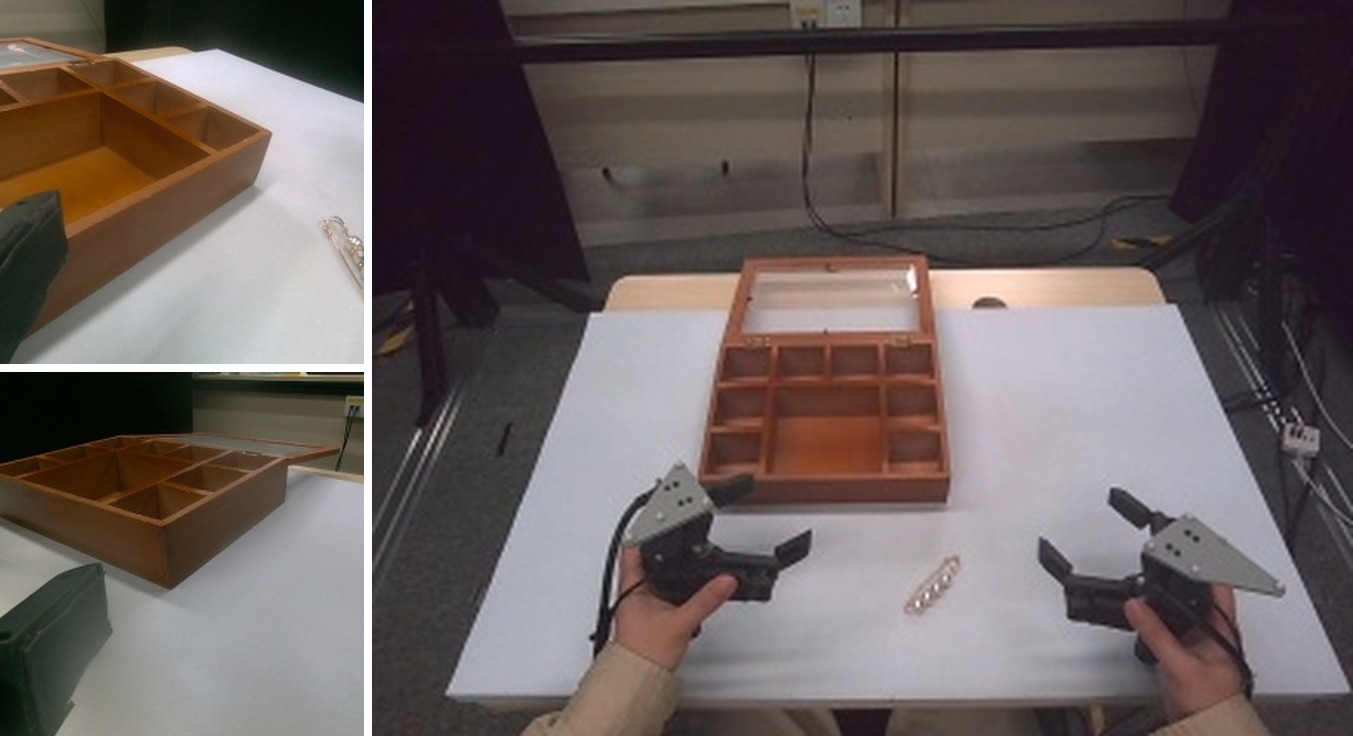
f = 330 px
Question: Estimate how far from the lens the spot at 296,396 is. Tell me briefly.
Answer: Looks like 56 inches.

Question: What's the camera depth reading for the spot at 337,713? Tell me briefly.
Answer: That's 6 inches.

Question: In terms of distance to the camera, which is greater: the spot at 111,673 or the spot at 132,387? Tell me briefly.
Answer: I think the spot at 132,387.

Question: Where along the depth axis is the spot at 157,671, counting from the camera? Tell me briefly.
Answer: Close to 7 inches.

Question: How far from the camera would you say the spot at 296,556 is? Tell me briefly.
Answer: Depth: 10 inches.

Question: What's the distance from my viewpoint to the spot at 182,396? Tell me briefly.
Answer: It's roughly 55 inches from the lens.

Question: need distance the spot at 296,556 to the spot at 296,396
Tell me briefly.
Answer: ~56 inches

